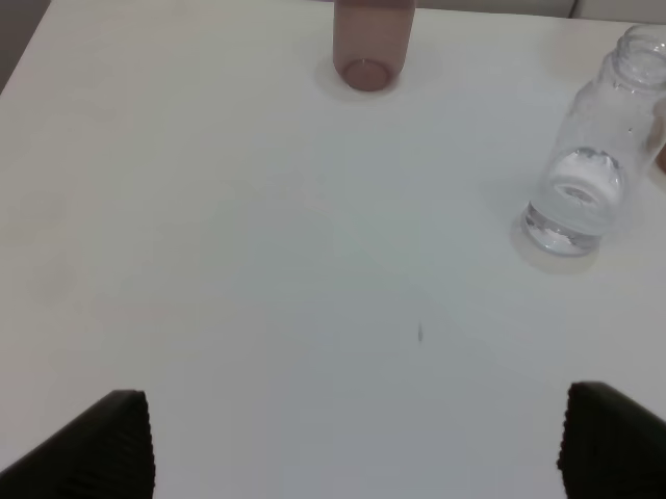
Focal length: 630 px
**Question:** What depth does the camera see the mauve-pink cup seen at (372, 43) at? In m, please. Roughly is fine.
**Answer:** 0.52 m

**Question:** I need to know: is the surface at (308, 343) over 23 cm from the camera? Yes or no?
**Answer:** yes

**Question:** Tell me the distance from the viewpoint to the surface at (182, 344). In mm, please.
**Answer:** 391 mm

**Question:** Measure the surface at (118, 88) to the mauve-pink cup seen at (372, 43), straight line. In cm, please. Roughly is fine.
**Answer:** 22 cm

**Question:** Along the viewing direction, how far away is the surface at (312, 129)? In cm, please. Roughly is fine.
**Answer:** 52 cm

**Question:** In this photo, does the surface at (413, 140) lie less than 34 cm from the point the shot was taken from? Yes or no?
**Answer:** no

